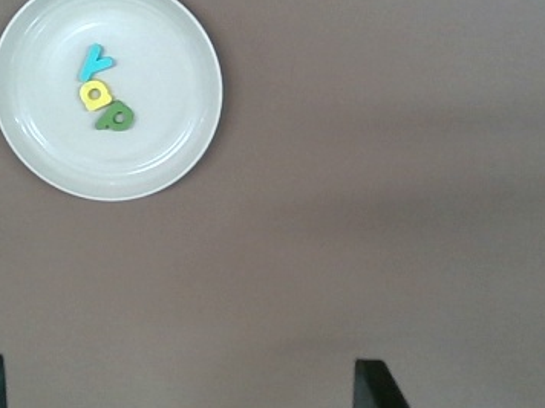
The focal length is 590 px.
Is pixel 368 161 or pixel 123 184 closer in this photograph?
pixel 123 184

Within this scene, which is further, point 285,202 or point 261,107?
point 285,202

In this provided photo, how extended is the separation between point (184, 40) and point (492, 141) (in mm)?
310

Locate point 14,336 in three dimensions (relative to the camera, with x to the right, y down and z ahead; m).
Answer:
(-0.263, 0.136, 0.594)

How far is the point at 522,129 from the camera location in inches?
23.06

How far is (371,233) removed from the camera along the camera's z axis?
23.74 inches

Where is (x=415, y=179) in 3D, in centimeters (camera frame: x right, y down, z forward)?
(13.8, -2.5, 58.9)

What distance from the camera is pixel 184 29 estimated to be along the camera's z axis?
0.497 metres

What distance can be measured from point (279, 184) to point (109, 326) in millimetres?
227

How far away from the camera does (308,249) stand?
601mm

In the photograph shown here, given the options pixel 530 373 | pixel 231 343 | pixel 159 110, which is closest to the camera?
pixel 159 110

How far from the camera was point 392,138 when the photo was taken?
1.875ft

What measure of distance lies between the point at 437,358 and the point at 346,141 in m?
0.266

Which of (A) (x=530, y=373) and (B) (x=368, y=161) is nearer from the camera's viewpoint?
(B) (x=368, y=161)

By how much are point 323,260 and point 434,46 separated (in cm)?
23.1

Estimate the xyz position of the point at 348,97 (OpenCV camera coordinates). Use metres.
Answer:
(0.070, -0.100, 0.552)

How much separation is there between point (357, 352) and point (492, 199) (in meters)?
0.211

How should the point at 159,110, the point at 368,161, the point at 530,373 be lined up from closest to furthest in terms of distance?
the point at 159,110, the point at 368,161, the point at 530,373

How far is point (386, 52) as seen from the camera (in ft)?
1.779

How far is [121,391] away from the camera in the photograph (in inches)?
24.89

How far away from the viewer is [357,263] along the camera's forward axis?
61.3 centimetres

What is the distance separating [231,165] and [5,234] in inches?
8.99

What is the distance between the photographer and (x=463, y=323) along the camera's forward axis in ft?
2.142
